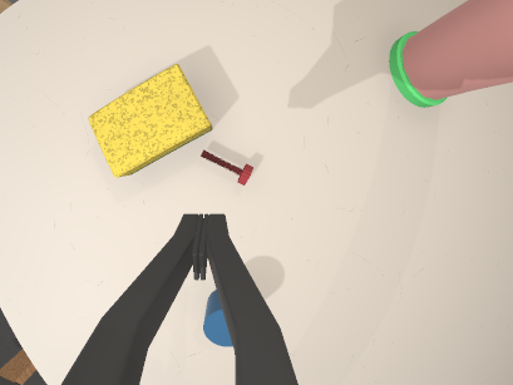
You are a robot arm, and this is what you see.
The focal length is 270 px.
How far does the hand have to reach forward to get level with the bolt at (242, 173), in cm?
9.7 centimeters
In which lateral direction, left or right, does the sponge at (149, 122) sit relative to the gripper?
Left
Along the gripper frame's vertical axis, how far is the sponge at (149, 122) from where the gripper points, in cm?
4.3 centimeters up
